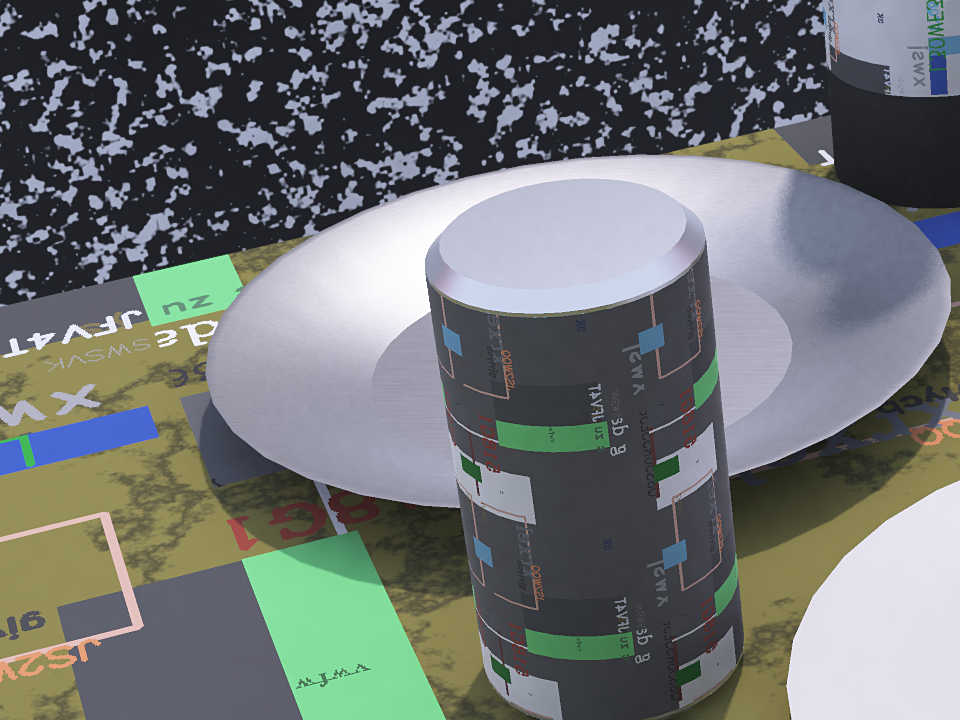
How far is the spot at column 414, row 306 from me, looking through this camera? Use mm.

870

How do the can @ column 589, row 448 and the spot at column 217, row 148 compare, which is closer to the camera?

can @ column 589, row 448

Compute the depth of the spot at column 799, row 464 in camera coordinates. Use mm.

766

